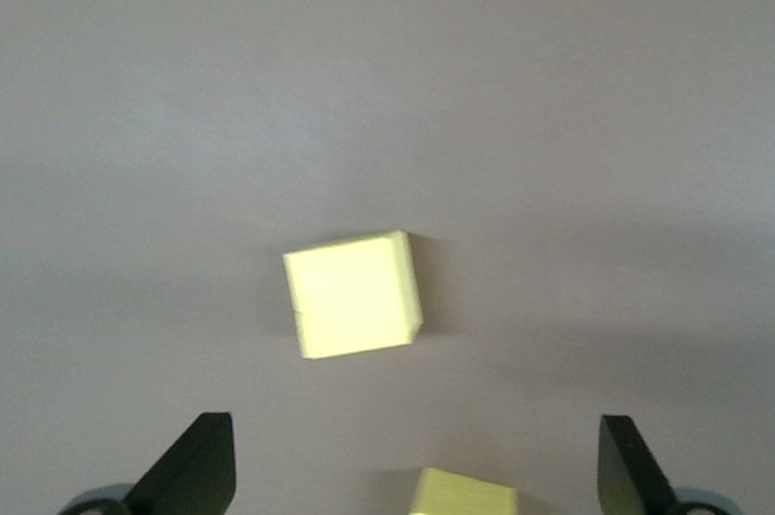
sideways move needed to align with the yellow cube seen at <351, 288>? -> 49mm to the left
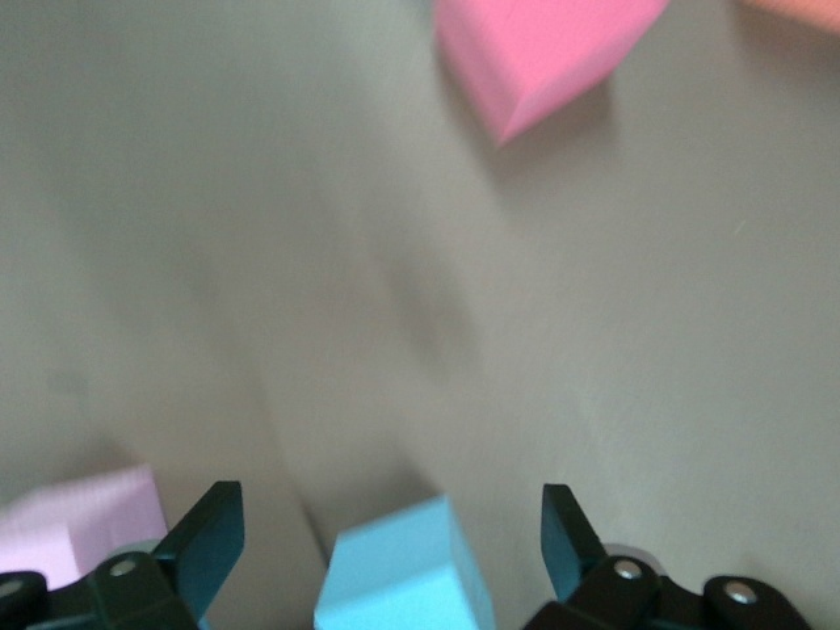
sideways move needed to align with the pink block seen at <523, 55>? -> 44mm to the right
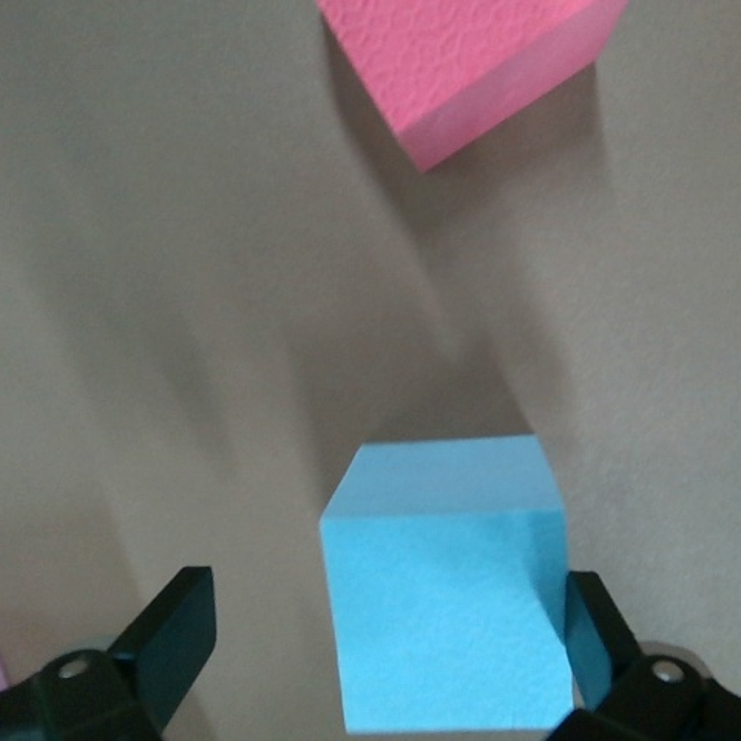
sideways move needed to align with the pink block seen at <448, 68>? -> 15mm to the right
